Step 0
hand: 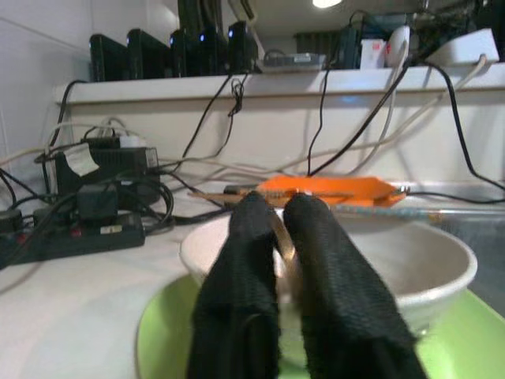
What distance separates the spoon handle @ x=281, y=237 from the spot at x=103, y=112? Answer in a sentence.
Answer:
The spoon handle @ x=281, y=237 and the spot at x=103, y=112 are 723mm apart.
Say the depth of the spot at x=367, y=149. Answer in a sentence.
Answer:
The distance between the lens and the spot at x=367, y=149 is 617mm.
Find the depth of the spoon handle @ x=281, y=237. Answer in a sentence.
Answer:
Judging by eye, the spoon handle @ x=281, y=237 is 86mm from the camera.
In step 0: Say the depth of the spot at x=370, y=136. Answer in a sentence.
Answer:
From the lens, the spot at x=370, y=136 is about 608mm away.
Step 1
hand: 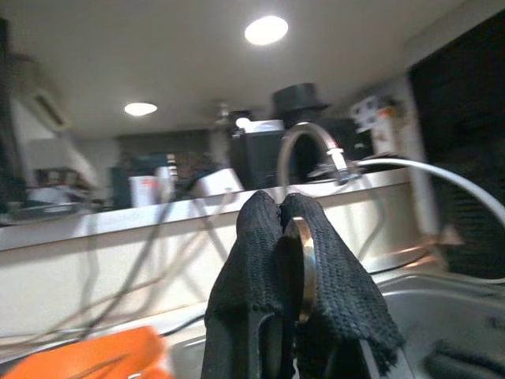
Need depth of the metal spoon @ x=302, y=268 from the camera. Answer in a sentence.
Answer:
The metal spoon @ x=302, y=268 sits 63mm from the camera.
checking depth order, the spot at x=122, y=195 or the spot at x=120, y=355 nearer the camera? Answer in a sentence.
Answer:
Checking the spot at x=122, y=195 against the spot at x=120, y=355, the one with less depth is the spot at x=120, y=355.
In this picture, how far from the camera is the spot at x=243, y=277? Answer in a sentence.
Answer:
The spot at x=243, y=277 appears at a camera distance of 63mm.
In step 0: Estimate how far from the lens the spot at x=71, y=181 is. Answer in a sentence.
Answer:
The distance from the camera to the spot at x=71, y=181 is 545mm.
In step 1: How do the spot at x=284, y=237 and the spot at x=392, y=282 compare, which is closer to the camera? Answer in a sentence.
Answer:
Looking at the spot at x=284, y=237 and the spot at x=392, y=282, the camera sits closer to the spot at x=284, y=237.
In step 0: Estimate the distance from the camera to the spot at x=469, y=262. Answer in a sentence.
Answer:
Seen from the camera, the spot at x=469, y=262 lies at a depth of 159mm.
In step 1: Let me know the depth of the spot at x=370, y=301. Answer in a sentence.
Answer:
Relative to the camera, the spot at x=370, y=301 sits at a depth of 60mm.
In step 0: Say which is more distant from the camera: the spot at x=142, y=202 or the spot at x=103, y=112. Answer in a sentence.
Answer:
For the spot at x=142, y=202 versus the spot at x=103, y=112, the deeper object is the spot at x=103, y=112.
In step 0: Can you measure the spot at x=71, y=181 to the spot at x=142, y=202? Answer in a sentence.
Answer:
Taking depth into account, the spot at x=71, y=181 and the spot at x=142, y=202 are 148mm apart.
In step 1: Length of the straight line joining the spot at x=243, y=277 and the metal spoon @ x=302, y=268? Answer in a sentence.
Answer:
The spot at x=243, y=277 and the metal spoon @ x=302, y=268 sit about 12mm from each other.
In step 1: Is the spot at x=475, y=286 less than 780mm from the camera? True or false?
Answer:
true
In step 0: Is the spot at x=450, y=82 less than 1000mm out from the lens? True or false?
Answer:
true
